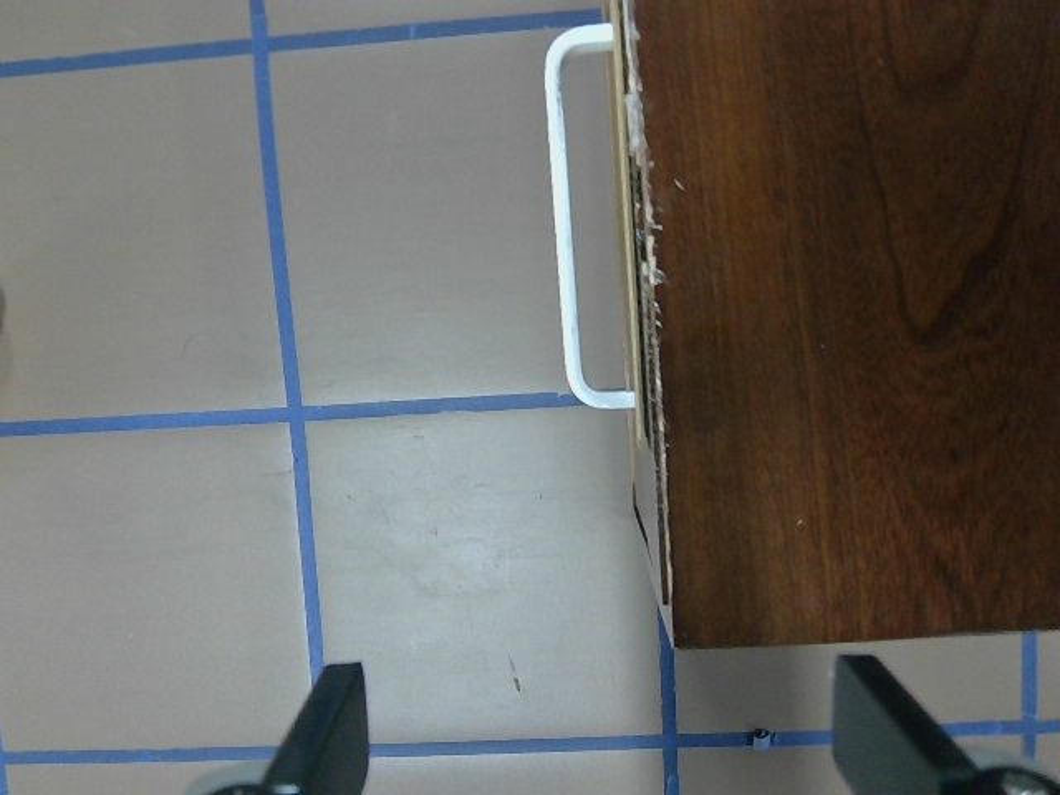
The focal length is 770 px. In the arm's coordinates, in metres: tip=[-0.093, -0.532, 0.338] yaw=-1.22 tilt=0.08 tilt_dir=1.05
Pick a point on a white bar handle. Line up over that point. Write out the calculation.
White bar handle: at (583, 40)
Where the gripper would land: (583, 456)
Gap right in the picture ~ 0.003 m
Gap up in the picture ~ 0.204 m
Picture right, in the arm's axes = (cos(yaw), sin(yaw)) = (cos(-1.22), sin(-1.22)) = (0.344, -0.939)
Picture up, in the arm's axes = (-sin(yaw), cos(yaw)) = (0.939, 0.344)
Move = gap right * picture right + gap up * picture up = 0.003 * (0.344, -0.939) + 0.204 * (0.939, 0.344) = (0.193, 0.067) m
New position = tip + move = (-0.093, -0.532) + (0.193, 0.067) = (0.100, -0.465) m
Distance to move = sqrt(0.193**2 + 0.067**2) = 0.204 m
Lined up to begin with (within 0.02 m)? 0.204 >= 0.02, so no
